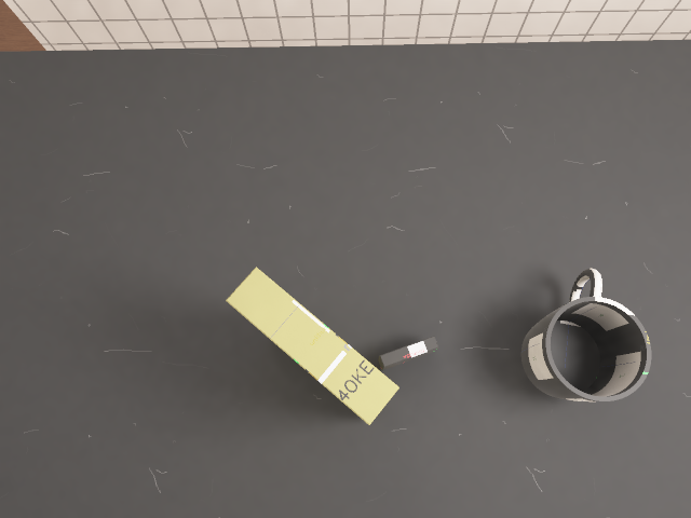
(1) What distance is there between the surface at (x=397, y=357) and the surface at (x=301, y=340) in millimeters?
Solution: 179 mm
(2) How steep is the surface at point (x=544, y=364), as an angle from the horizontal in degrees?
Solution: 90 deg
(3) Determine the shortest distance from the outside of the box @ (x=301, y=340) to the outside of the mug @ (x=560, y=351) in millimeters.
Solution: 141 mm
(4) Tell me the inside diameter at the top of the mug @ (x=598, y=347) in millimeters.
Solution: 83 mm
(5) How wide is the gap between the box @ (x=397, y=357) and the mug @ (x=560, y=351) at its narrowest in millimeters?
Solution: 87 mm
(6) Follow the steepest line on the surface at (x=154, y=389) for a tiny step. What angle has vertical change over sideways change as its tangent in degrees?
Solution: 0 deg
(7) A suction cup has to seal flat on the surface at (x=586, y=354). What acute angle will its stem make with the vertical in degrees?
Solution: 0 deg
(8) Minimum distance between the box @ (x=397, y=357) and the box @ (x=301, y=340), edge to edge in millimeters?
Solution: 17 mm
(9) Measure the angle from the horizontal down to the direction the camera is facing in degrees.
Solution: 75 deg
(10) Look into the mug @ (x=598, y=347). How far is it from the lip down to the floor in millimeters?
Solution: 87 mm
